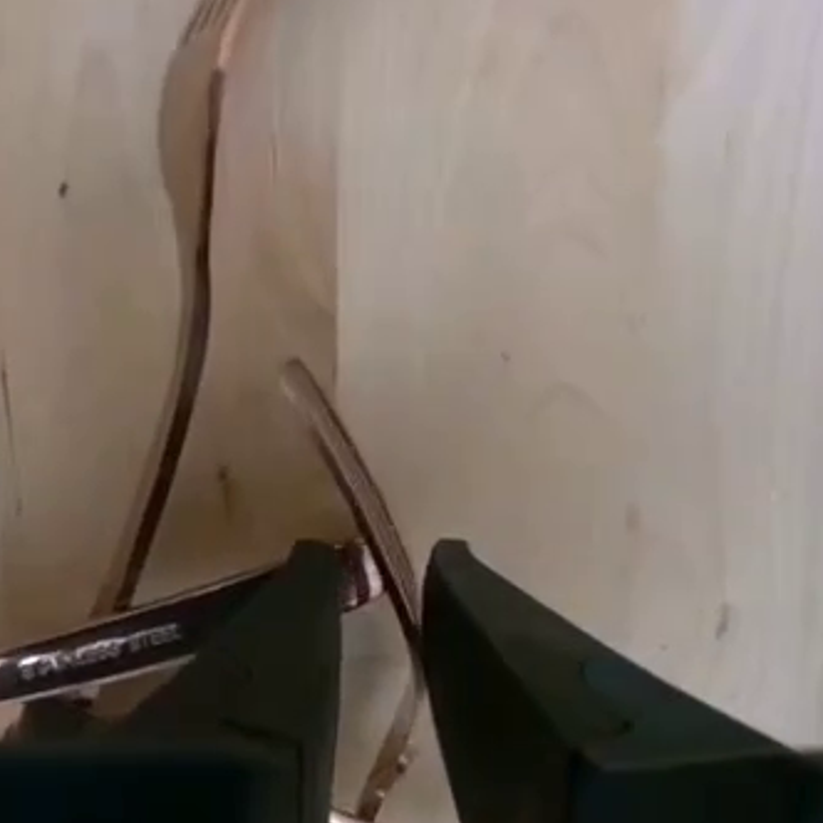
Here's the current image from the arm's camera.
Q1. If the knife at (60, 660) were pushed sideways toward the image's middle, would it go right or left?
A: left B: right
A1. B

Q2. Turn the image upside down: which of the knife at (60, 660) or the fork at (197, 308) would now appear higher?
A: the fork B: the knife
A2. B

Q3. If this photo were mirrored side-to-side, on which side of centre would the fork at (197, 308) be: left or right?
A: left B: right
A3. B

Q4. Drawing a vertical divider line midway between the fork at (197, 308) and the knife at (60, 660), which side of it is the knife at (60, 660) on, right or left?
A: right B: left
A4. B

